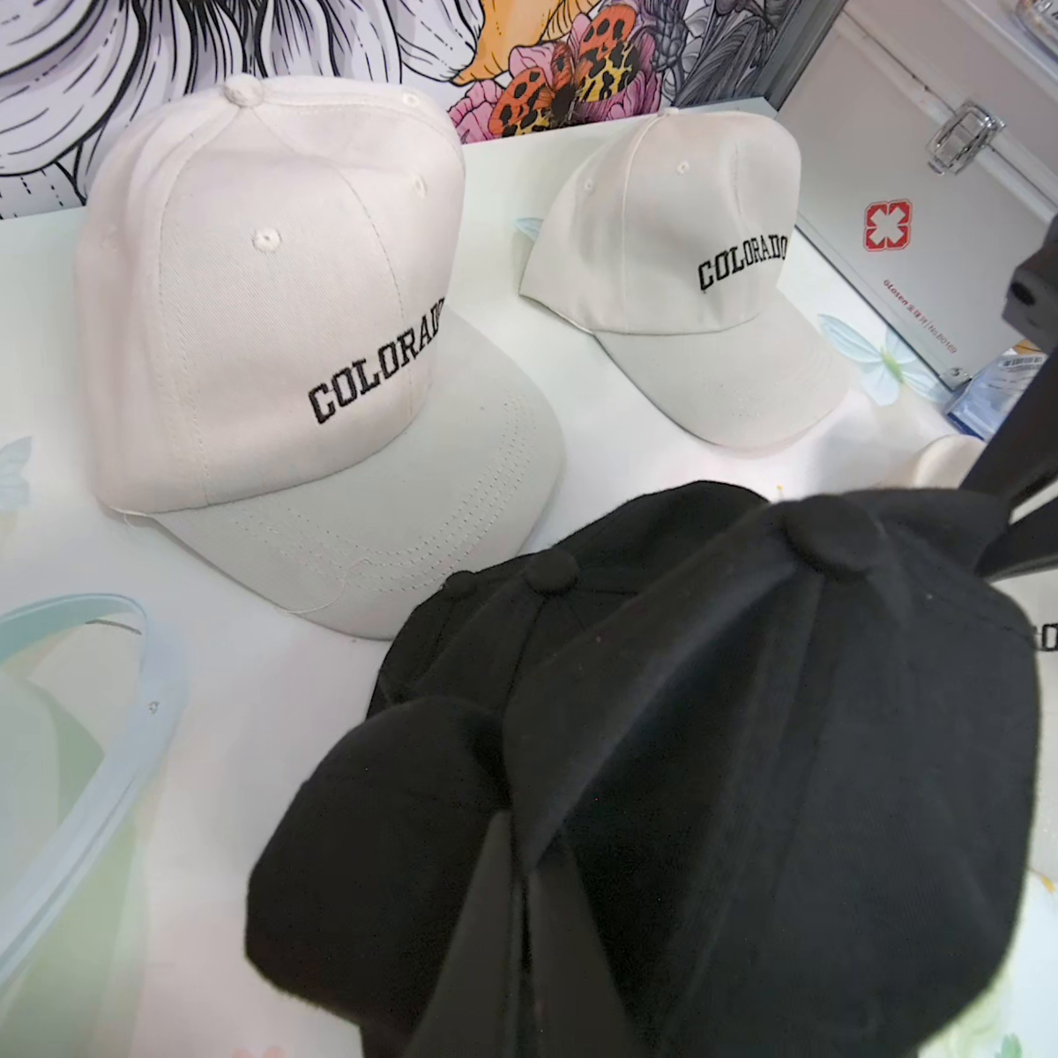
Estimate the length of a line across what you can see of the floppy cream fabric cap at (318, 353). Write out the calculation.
Physical span ≈ 14.4 cm
Opposite edges: (94, 433), (443, 310)
Apparent span = √((443 − 94)² + (433 − 310)²) = 370 px
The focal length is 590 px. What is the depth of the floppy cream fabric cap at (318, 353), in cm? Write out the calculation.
Distance = focal length × physical span / apparent span = 590 × 14.4 / 370 = 23.0 cm
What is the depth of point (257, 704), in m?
0.23
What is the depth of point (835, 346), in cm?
45.5
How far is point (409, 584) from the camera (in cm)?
25.7
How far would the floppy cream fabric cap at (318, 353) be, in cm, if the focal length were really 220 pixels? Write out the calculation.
Distance = focal length × physical span / apparent span = 220 × 14.4 / 370 = 8.6 cm
